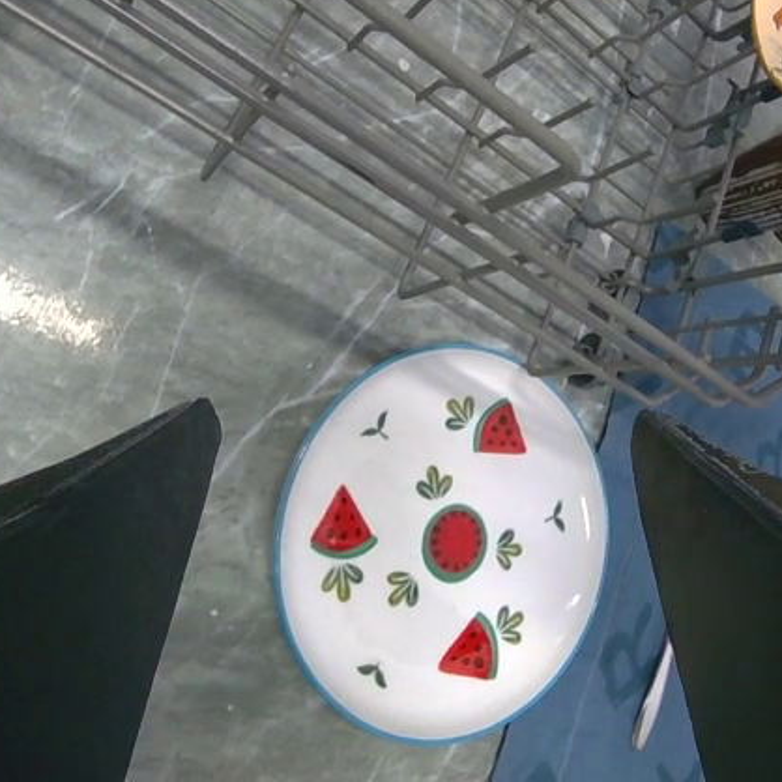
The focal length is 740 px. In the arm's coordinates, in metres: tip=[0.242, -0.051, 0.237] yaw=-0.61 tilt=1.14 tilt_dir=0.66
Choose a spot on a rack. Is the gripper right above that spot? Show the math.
Rack: pixel (330, 14)
Spot straight below the gripper: (171, 442)
Offset right in the image ≈ 0.065 m
Offset up in the image ≈ 0.238 m
Image right, in the arm's axes = (cos(yaw), sin(yaw)) = (cos(-0.61), sin(-0.61)) = (0.820, -0.573)
Image up, in the arm's axes = (-sin(yaw), cos(yaw)) = (0.573, 0.820)
Move = offset right × image right + offset up × image up = 0.065 × (0.820, -0.573) + 0.238 × (0.573, 0.820) = (0.190, 0.158) m
New position = tip + move = (0.242, -0.051) + (0.190, 0.158) = (0.432, 0.107) m
Length of the move = √(0.190² + 0.158²) = 0.247 m
Lined up (within 0.02 m)? 0.247 ≥ 0.02, so no
